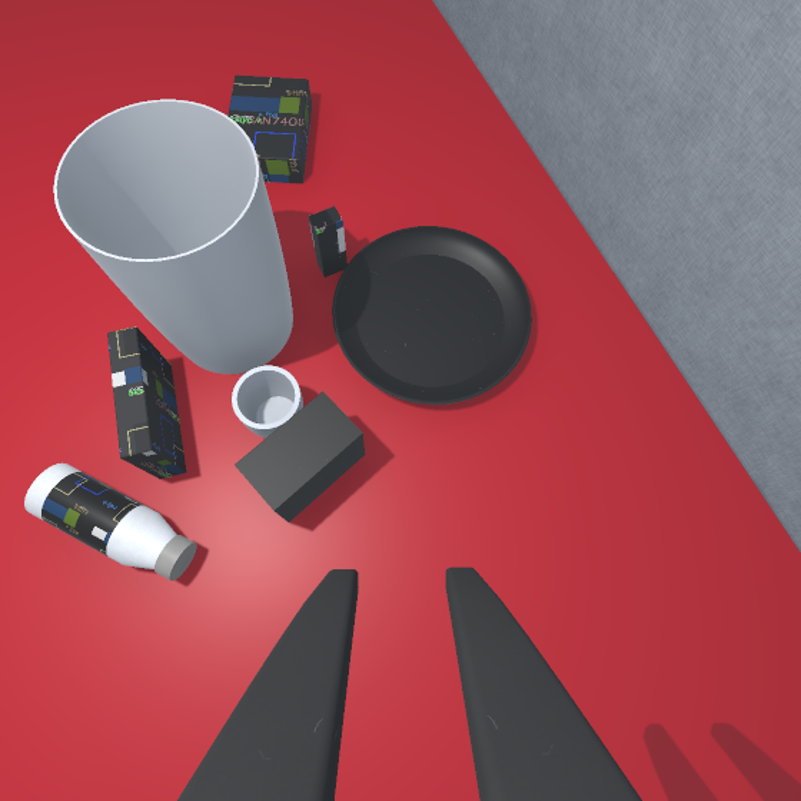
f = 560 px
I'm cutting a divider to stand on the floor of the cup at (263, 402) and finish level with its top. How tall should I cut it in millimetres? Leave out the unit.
47

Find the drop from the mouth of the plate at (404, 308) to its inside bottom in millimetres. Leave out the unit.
15

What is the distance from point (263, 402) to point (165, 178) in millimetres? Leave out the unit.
183

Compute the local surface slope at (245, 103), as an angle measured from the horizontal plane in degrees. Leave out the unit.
0

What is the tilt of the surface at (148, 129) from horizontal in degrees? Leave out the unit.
90

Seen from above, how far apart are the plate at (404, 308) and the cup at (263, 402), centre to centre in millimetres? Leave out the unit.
160

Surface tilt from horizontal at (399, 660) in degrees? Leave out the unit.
0

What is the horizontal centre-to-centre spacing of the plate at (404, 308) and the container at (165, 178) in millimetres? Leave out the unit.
175

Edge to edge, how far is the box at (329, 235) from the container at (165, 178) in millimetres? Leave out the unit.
33

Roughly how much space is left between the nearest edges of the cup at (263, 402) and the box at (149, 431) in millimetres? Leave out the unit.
54

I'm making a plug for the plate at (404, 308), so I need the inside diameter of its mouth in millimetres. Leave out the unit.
171

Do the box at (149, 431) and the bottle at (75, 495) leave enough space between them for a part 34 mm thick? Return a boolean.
False

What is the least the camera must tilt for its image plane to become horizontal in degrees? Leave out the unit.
20

